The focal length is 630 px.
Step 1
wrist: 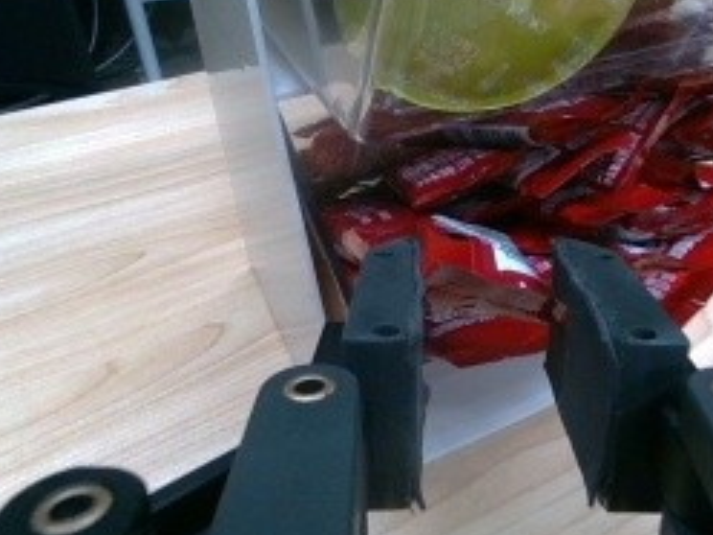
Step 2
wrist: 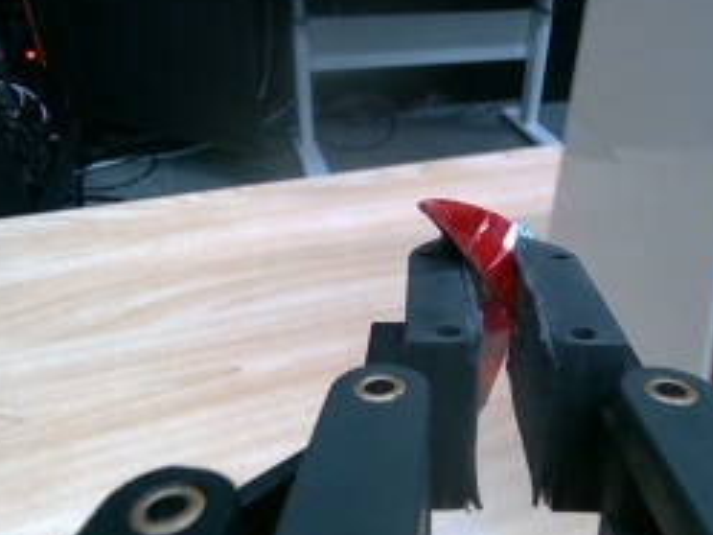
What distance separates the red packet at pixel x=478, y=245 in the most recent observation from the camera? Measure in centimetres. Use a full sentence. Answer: Relative to the camera, the red packet at pixel x=478, y=245 in the most recent observation sits at a depth of 10.8 centimeters.
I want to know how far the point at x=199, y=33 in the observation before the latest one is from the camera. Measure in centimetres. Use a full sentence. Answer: The point at x=199, y=33 in the observation before the latest one has a depth from the camera of 21.5 centimeters.
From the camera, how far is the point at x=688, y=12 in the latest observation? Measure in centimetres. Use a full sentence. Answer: The estimated depth of the point at x=688, y=12 in the latest observation from the camera is 16.4 centimeters.
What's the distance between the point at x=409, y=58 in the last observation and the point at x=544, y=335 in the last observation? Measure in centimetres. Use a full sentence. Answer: The distance separating the point at x=409, y=58 in the last observation and the point at x=544, y=335 in the last observation is roughly 180.2 centimeters.
